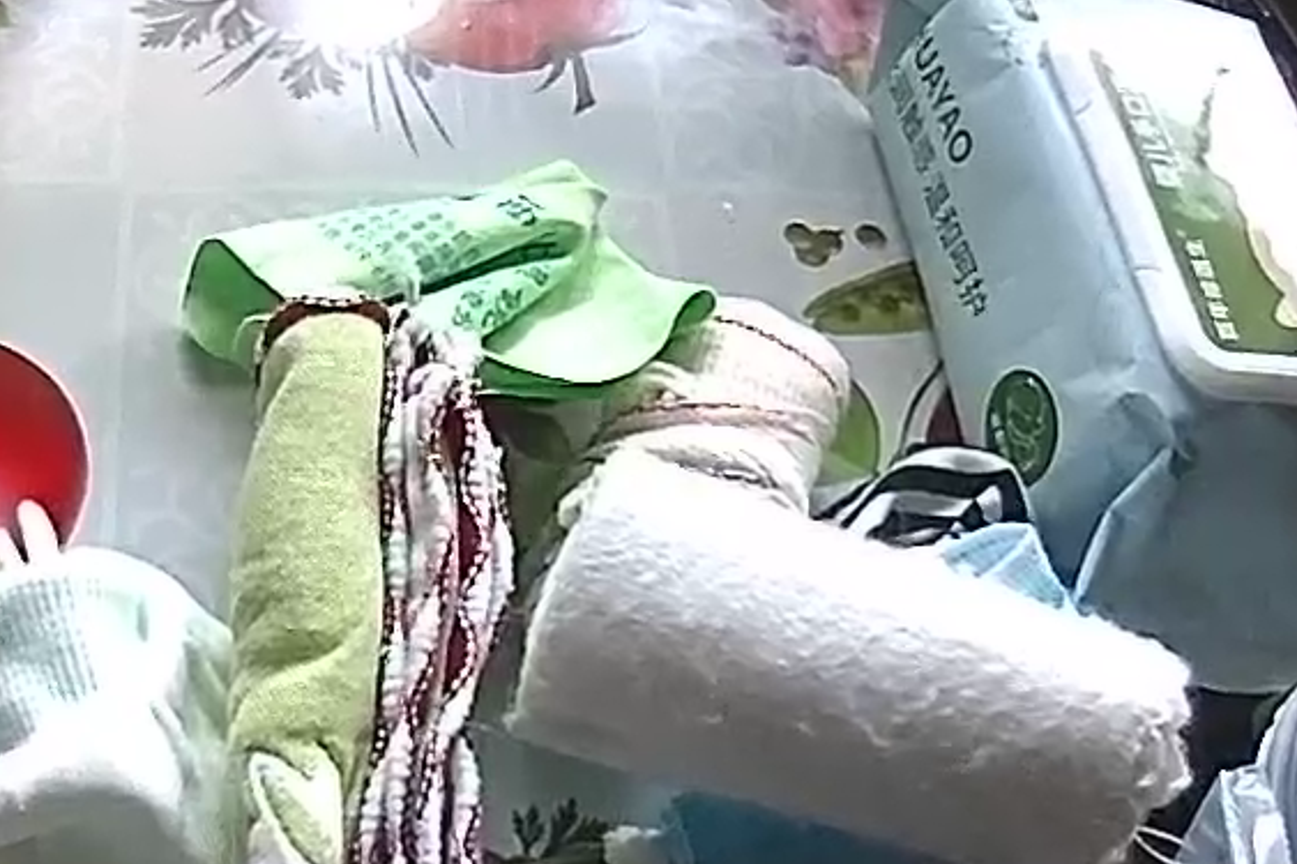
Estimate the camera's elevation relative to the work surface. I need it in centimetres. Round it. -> 26cm.
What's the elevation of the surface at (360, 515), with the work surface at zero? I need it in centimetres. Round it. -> 5cm.
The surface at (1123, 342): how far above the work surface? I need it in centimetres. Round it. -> 6cm.
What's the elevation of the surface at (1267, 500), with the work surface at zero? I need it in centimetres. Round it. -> 5cm.
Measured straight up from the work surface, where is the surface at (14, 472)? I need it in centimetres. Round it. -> 0cm.
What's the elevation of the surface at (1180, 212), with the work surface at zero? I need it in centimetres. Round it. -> 7cm.
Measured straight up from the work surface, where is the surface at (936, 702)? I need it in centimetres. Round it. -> 7cm.
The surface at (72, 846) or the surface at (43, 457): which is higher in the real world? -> The surface at (72, 846).
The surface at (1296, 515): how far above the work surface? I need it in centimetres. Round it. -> 5cm.
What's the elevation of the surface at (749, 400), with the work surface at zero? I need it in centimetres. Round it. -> 4cm.
